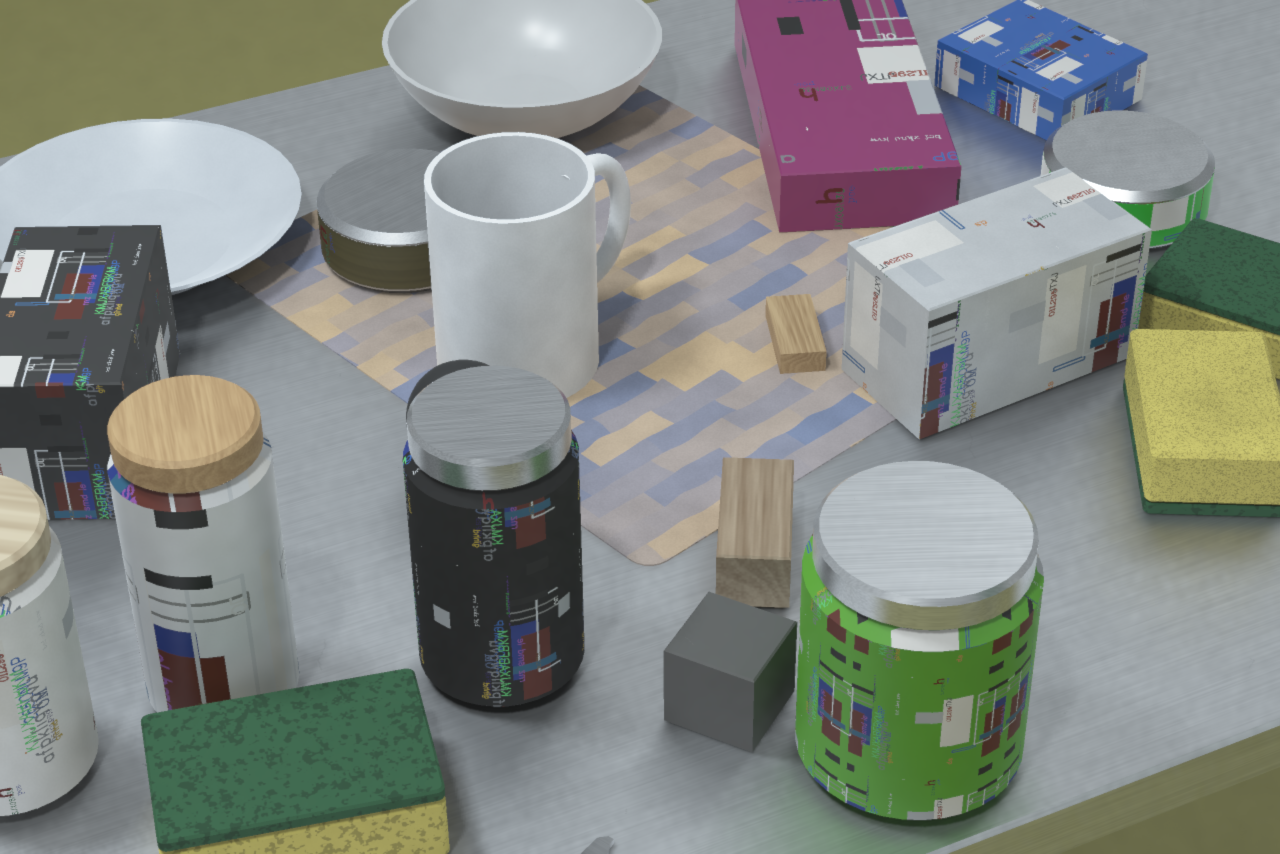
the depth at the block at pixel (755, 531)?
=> It's roughly 102.7 cm from the lens.
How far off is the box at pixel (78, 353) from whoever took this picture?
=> Looks like 105.2 cm.
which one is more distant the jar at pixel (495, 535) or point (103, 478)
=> Point (103, 478), I'd say.
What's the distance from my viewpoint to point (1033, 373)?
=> Roughly 113.5 cm from the viewpoint.
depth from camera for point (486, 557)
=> About 93.2 cm from the camera.
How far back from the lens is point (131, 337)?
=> It's about 106.1 cm away.
